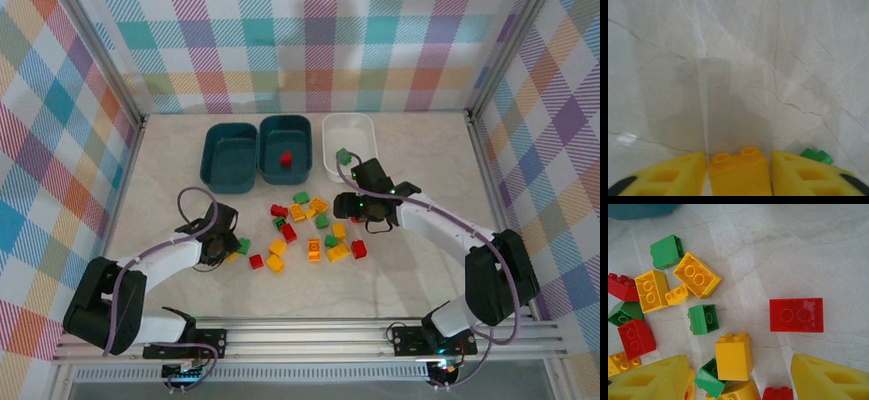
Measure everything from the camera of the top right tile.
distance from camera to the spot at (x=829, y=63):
10 cm
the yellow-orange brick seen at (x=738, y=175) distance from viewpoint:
8 cm
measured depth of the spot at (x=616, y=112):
8 cm
